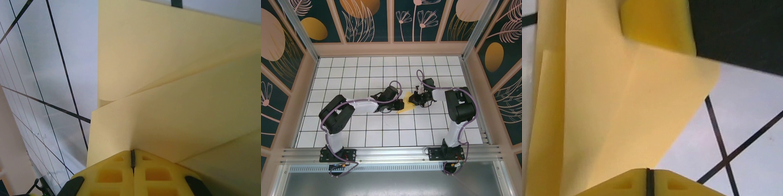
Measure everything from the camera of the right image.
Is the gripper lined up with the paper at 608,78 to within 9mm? no
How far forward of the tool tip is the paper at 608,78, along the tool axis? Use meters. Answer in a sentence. Looking down the gripper's axis, the fingertips are behind the paper at 608,78 by 0.046m.
